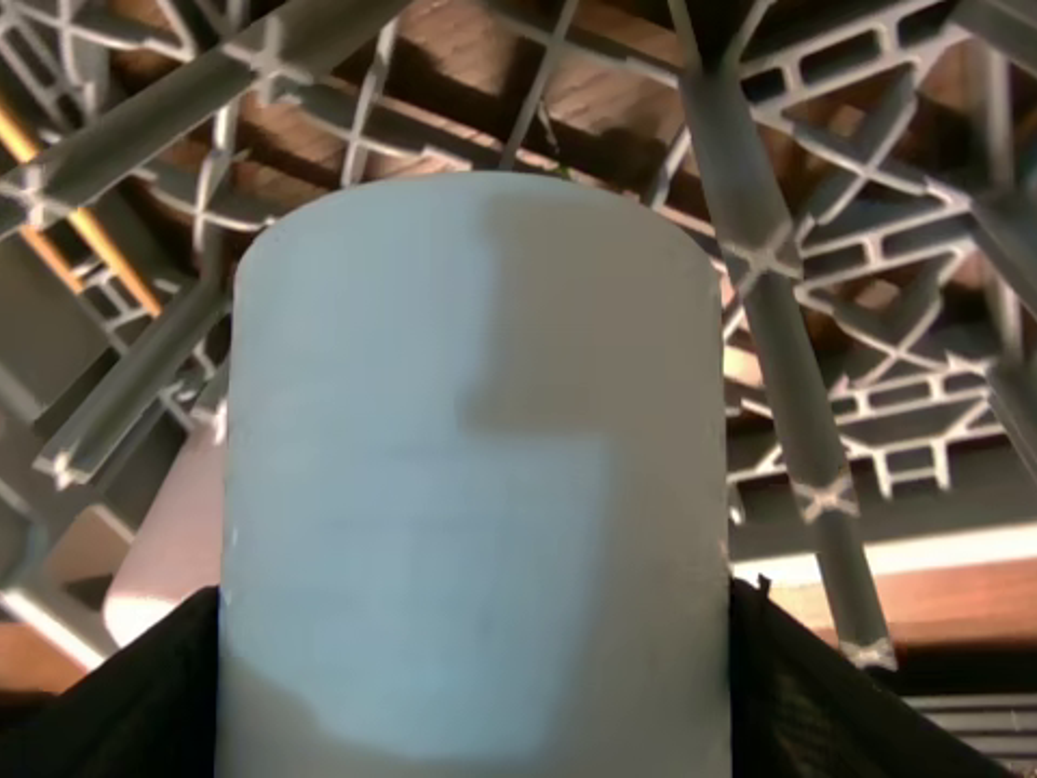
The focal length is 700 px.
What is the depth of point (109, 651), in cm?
22.0
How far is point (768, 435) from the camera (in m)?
0.226
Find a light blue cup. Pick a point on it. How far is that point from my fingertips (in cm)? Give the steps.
Where the fingertips would meet: at (449, 642), depth ≈ 9.5 cm
Light blue cup: at (469, 452), depth ≈ 7.1 cm
Ahead = object depth - fingertip depth = 7.1 - 9.5 = -2.4 cm
Right of the fingertips ≈ 0.2 cm
Down from the fingertips ≈ -2.8 cm
Distance = √(ahead² + right² + down²) = √((-2.4)² + 0.2² + (-2.8)²) = 3.7 cm
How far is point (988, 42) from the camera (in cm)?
12.7
